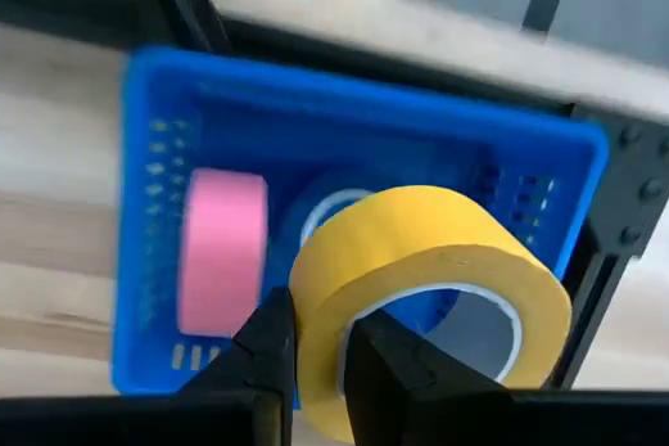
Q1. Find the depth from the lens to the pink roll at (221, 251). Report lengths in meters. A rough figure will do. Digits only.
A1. 0.13

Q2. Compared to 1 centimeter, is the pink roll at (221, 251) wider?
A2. yes

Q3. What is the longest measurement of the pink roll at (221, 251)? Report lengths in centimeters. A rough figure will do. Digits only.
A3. 5

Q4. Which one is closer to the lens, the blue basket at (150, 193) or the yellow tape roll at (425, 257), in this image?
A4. yellow tape roll

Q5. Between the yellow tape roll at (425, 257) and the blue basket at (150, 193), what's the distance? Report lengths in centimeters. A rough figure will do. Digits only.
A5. 9

